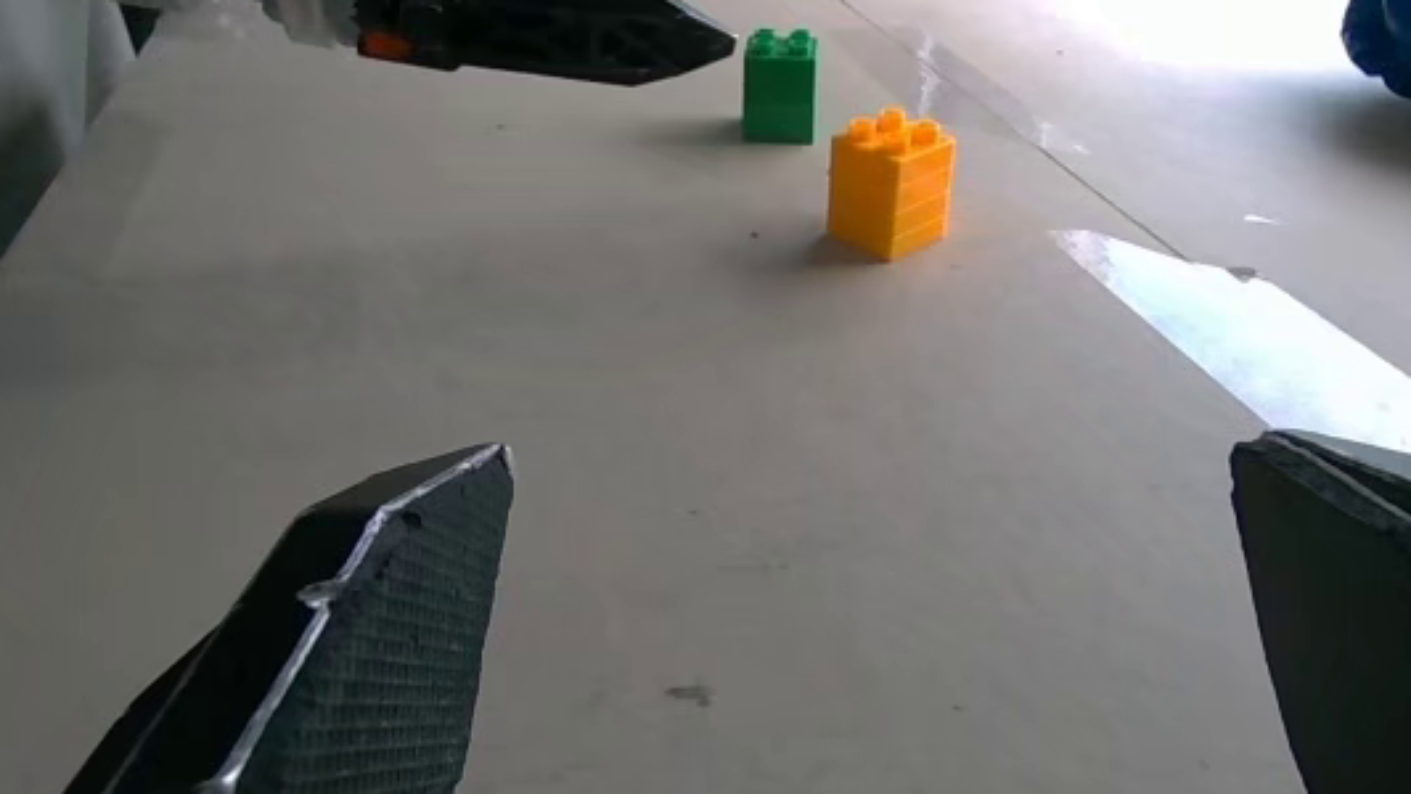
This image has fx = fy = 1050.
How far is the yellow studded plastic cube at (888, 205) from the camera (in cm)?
37.9
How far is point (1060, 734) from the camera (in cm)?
19.9
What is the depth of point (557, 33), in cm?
30.1
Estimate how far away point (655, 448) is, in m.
0.271
